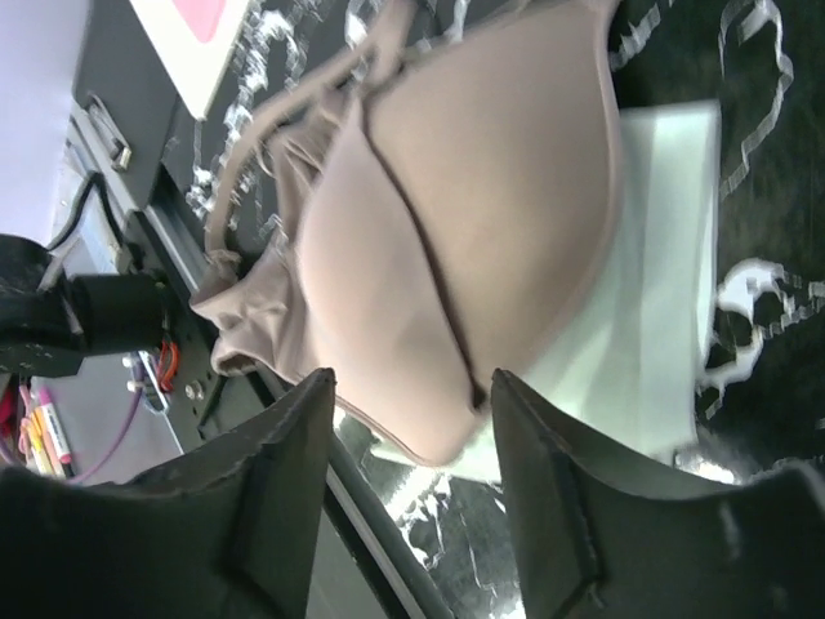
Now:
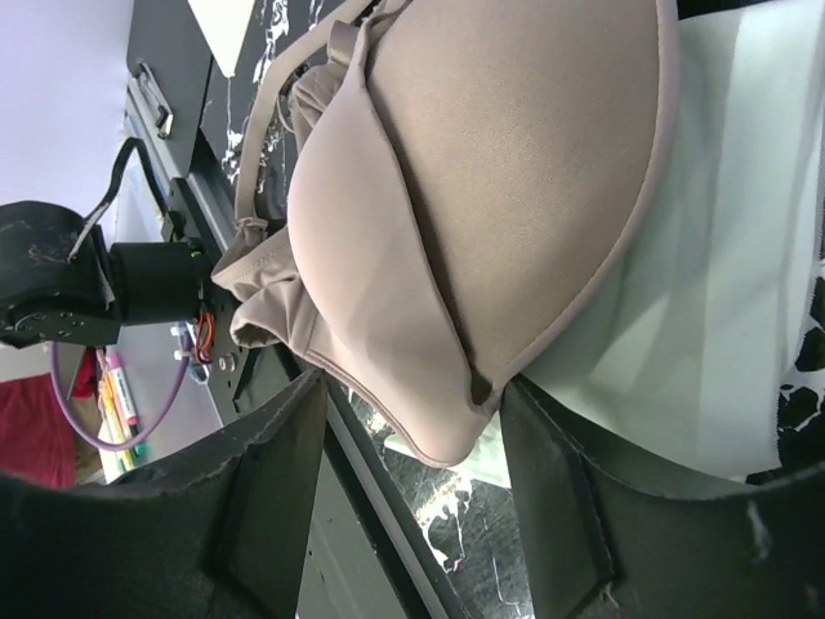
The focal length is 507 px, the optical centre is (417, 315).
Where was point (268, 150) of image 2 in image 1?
[242, 188]
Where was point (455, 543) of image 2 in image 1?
[434, 540]
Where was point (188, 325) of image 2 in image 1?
[143, 355]
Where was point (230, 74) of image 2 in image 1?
[199, 115]
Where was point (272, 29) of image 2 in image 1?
[246, 78]
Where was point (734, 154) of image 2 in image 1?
[656, 216]
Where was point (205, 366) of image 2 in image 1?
[163, 397]
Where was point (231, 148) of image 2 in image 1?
[197, 184]
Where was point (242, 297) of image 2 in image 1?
[224, 326]
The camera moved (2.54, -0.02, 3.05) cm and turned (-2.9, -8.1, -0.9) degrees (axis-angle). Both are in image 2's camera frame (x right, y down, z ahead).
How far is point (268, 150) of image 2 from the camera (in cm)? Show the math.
Same point in image 1: (242, 188)
Lens distortion: small
Corrected for the turn = (242, 188) rotated by (2.9, 8.1, 0.9) degrees = (319, 163)
Shift in x = 319 - 268 = 51 px
Pixels from centre = 319 - 417 = -98 px
Depth = (focal length * move right - pixels from centre * move ahead) / shift = (507 * 2.54 - (-98) * 3.05) / 51 = (1287.78 - (-298.9)) / 51 = 1586.68 / 51 = 31.1 cm
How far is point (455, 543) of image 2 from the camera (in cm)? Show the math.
Same point in image 1: (434, 540)
Lens distortion: small
Corrected for the turn = (434, 540) rotated by (2.9, 8.1, 0.9) degrees = (502, 514)
Shift in x = 502 - 455 = 47 px
Pixels from centre = 502 - 417 = 85 px
Depth = (focal length * move right - pixels from centre * move ahead) / shift = (507 * 2.54 - 85 * 3.05) / 47 = (1287.78 - 259.25) / 47 = 1028.53 / 47 = 21.9 cm
